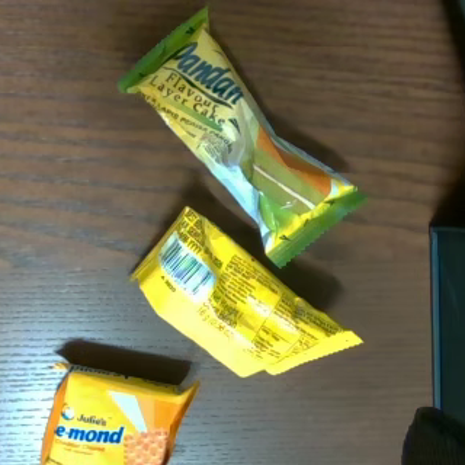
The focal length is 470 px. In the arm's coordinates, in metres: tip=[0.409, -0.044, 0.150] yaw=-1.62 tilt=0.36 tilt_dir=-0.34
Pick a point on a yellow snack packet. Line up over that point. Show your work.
Yellow snack packet: at (208, 288)
Where the gripper would land: (153, 299)
Offset right in the image ≈ 0.025 m
Offset up in the image ≈ 0.007 m
Image right, in the arm's axes = (cos(yaw), sin(yaw)) = (cos(-1.62), sin(-1.62)) = (-0.049, -0.999)
Image up, in the arm's axes = (-sin(yaw), cos(yaw)) = (0.999, -0.049)
Move = offset right × image right + offset up × image up = 0.025 × (-0.049, -0.999) + 0.007 × (0.999, -0.049) = (0.006, -0.025) m
Target = tip + move = (0.409, -0.044) + (0.006, -0.025) = (0.415, -0.069) m
Distance to move = √(0.006² + (-0.025)²) = 0.026 m
Lined up to begin with (within 0.02 m)? 0.026 ≥ 0.02, so no
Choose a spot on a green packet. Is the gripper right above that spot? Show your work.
Green packet: at (289, 191)
Where the gripper would land: (153, 299)
Offset right in the image ≈ 0.061 m
Offset up in the image ≈ 0.053 m
Image right, in the arm's axes = (cos(yaw), sin(yaw)) = (cos(-1.62), sin(-1.62)) = (-0.049, -0.999)
Image up, in the arm's axes = (-sin(yaw), cos(yaw)) = (0.999, -0.049)
Move = offset right × image right + offset up × image up = 0.061 × (-0.049, -0.999) + 0.053 × (0.999, -0.049) = (0.050, -0.064) m
Target = tip + move = (0.409, -0.044) + (0.050, -0.064) = (0.459, -0.108) m
Distance to move = √(0.050² + (-0.064)²) = 0.081 m
Lined up (within 0.02 m)? 0.081 ≥ 0.02, so no
